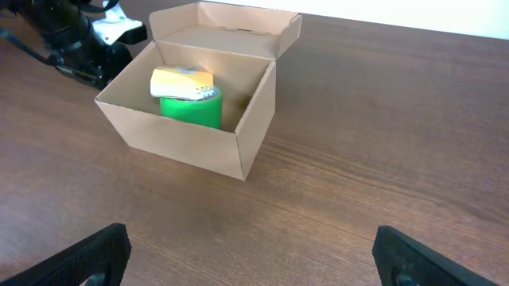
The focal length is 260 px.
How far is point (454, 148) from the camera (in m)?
0.359
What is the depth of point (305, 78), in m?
0.470
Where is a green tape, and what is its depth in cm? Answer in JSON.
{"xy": [200, 112], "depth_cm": 34.7}
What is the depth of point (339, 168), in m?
0.350
